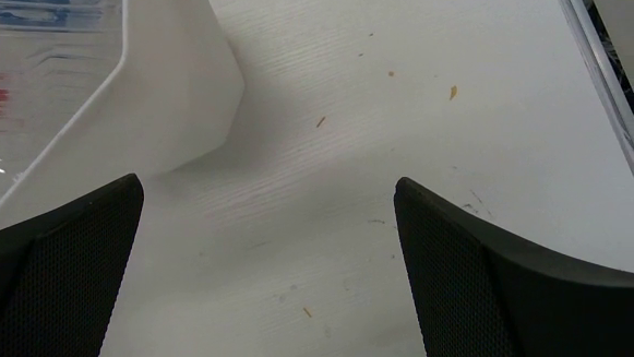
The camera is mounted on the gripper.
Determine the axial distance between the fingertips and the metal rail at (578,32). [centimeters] 25.1 cm
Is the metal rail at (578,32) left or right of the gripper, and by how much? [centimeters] Right: 28.2 cm
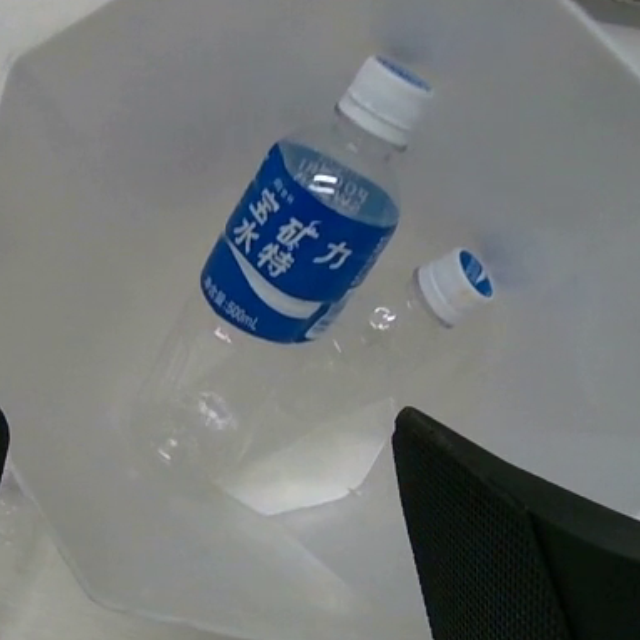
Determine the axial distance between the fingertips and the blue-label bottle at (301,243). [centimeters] 11.0 cm
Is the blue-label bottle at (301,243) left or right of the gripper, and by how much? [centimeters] Right: 3.5 cm
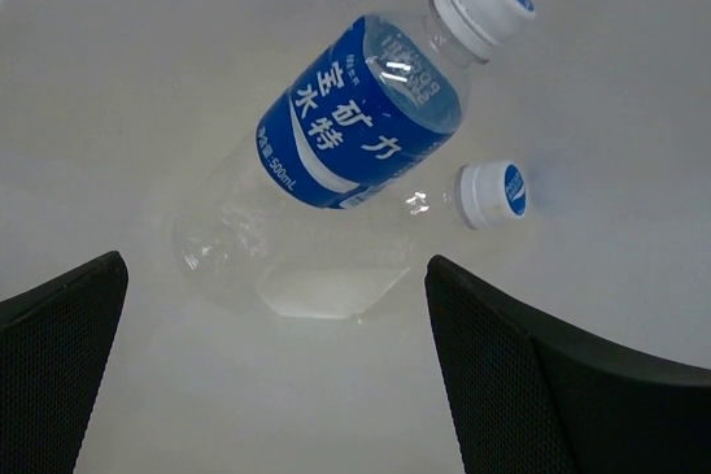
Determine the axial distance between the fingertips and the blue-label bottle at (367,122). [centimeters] 7.9 cm
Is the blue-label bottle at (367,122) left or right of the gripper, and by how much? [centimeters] Right: 3.5 cm
